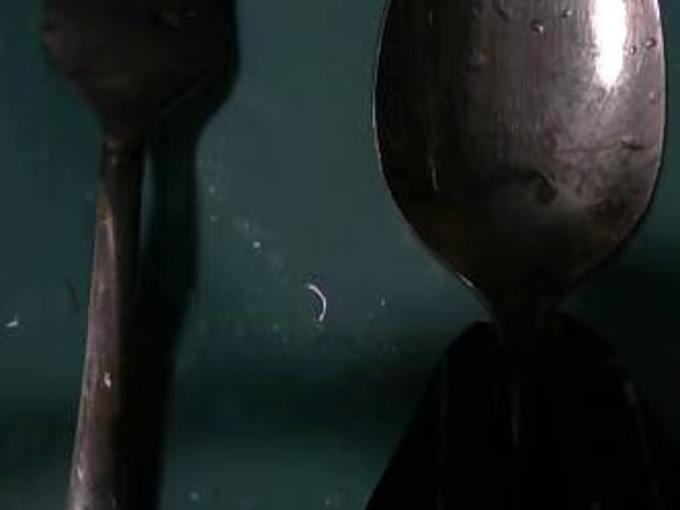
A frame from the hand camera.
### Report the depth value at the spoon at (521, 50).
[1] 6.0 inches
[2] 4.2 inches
[2]

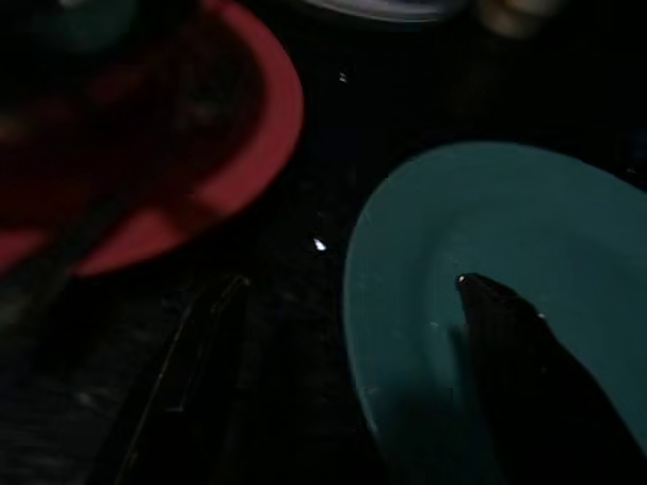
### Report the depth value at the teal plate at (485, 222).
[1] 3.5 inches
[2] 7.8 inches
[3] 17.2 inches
[2]

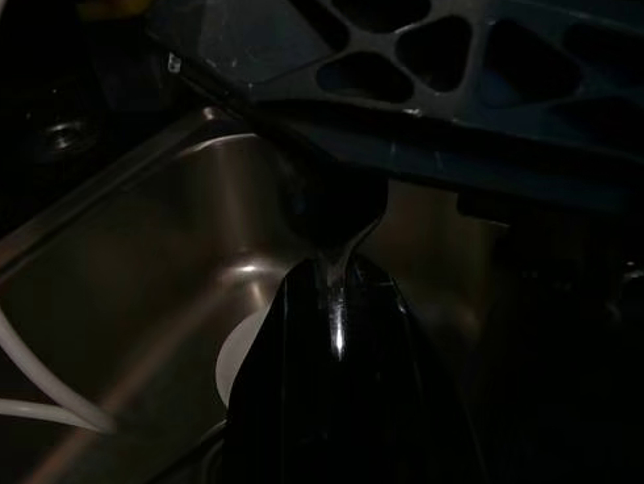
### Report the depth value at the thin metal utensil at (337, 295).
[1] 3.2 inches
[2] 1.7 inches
[1]

